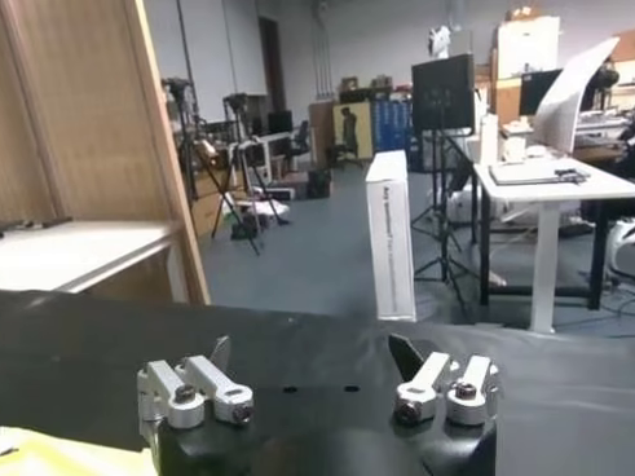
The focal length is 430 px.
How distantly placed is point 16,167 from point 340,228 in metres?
2.647

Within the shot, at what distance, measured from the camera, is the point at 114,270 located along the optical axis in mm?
1125

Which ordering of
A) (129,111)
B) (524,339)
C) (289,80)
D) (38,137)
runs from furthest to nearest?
(289,80) → (38,137) → (129,111) → (524,339)

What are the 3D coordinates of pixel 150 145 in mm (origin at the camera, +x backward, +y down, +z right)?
(-1633, -362, -655)

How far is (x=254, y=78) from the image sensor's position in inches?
287.36

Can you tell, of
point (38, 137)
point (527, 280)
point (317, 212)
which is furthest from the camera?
point (317, 212)

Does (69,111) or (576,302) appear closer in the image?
(69,111)

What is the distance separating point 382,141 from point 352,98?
0.889 metres

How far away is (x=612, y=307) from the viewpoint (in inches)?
85.43

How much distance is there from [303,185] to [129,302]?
4.900 m

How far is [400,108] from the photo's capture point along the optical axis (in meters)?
7.357

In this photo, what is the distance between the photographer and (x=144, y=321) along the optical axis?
2.261 ft

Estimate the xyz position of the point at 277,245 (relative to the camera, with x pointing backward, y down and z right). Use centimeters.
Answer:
(-374.6, 6.4, -36.0)

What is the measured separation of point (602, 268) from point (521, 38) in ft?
18.319

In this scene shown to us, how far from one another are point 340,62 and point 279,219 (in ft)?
13.624

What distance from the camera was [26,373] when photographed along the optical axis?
22.38 inches

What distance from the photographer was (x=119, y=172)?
1.689 metres

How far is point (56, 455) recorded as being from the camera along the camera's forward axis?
0.406m

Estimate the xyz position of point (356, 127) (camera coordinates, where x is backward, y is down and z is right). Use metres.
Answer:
(-7.418, -1.897, 0.653)

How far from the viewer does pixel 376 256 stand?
1260 mm

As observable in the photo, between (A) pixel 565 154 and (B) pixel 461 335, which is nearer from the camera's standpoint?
(B) pixel 461 335

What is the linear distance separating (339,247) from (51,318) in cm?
284.7

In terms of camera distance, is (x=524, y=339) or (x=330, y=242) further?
(x=330, y=242)
